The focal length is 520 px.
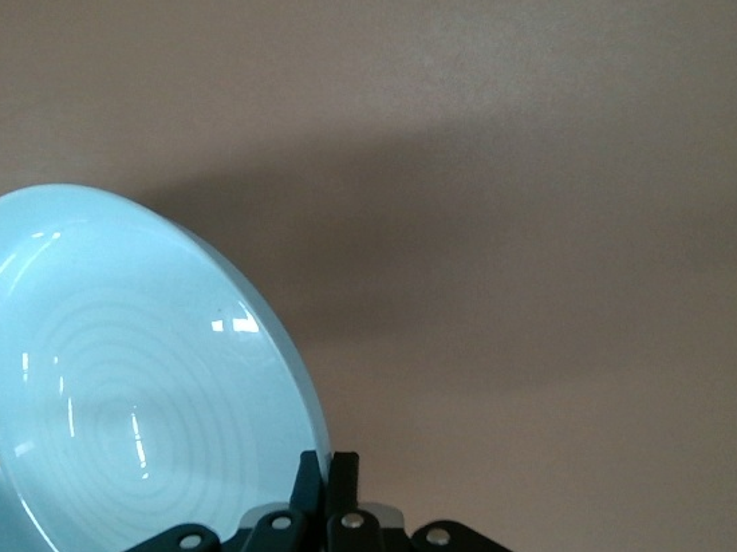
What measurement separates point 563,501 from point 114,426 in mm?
350

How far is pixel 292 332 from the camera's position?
1.229 feet

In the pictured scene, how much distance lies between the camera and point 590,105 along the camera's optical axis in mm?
322

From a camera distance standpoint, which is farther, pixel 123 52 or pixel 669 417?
pixel 669 417

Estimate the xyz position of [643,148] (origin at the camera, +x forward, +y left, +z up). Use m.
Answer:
(0.327, -0.173, 0.080)

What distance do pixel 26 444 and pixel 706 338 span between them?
40.6 centimetres

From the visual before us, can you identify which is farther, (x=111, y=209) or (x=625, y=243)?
(x=625, y=243)

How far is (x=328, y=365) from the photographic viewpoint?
38.0 centimetres

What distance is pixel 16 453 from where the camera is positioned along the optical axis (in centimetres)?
20.2

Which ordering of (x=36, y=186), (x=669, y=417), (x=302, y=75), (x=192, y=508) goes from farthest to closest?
1. (x=669, y=417)
2. (x=302, y=75)
3. (x=192, y=508)
4. (x=36, y=186)

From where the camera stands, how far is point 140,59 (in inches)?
12.93

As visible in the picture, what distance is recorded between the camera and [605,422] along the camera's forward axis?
0.382 m

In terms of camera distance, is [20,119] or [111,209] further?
[20,119]

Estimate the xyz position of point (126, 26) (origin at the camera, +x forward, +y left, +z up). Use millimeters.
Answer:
(323, 151, 156)

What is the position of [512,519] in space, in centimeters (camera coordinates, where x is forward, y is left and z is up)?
(41.1, -11.6, -19.6)

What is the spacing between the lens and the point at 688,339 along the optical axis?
361mm

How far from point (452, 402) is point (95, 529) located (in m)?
0.252

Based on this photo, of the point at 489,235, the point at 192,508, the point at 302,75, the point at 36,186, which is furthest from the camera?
the point at 489,235

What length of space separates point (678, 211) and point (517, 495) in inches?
9.47

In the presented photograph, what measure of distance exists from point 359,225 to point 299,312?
0.077 m

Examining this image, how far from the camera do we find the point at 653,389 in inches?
14.68

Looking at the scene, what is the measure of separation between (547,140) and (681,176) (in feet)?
0.292

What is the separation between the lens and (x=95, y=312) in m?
0.181
